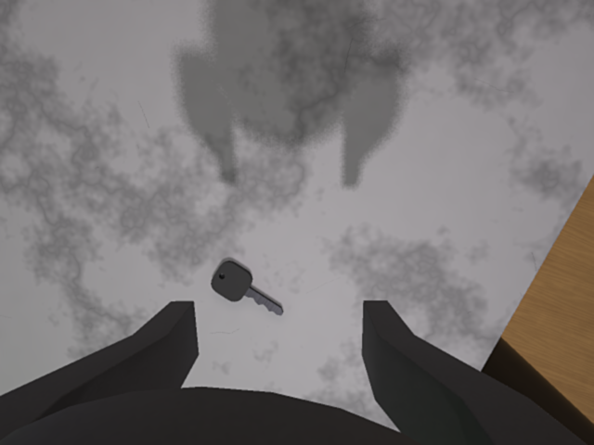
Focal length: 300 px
Q: How far away does the key at (239,286) sit from the point where this was shot?
A: about 7.6 in
Q: At what distance from the camera does point (135,244) appear?
A: about 7.8 in
Q: Compute the depth of point (379,151) in camera coordinates.
A: about 6.9 in
Q: how far away is point (163,204) from the camera in this shot
A: about 7.5 in
Q: What's the 3D distance point (163,204) to the key at (239,286)?
A: about 2.8 in
Q: Does point (310,340) lie beyond 5 in of the camera?
A: yes
